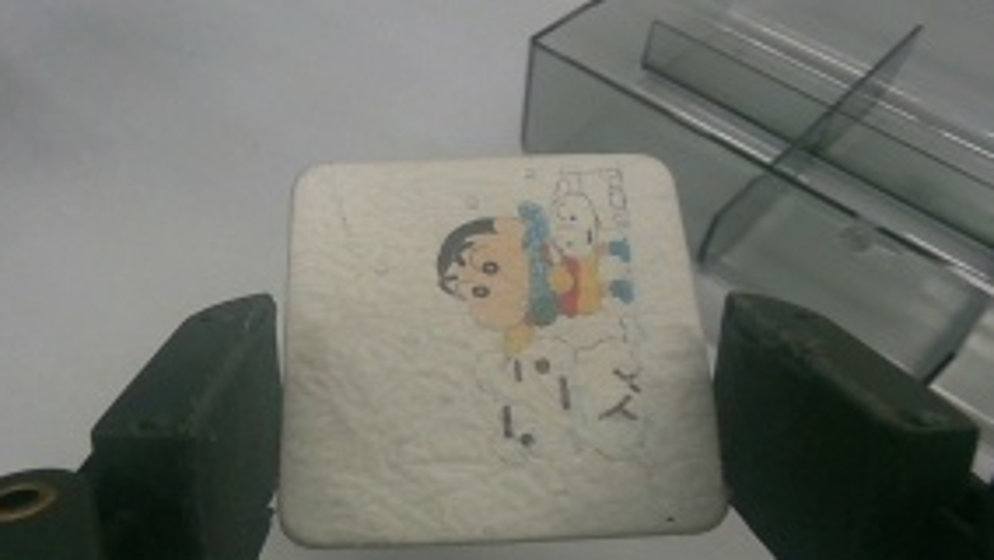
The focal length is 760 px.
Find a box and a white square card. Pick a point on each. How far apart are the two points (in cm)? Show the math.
Box: at (929, 131), depth ~ 23.5 cm
White square card: at (498, 348), depth ~ 9.4 cm
Gap across the image ~ 16.1 cm
Depth gap = 23.5 - 9.4 = 14.1 cm
Total distance = sqrt(gap across the image**2 + depth gap**2) = sqrt(16.1**2 + 14.1**2) = 21.4 cm
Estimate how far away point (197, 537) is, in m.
0.067
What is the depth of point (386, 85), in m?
0.247
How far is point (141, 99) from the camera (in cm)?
23.9
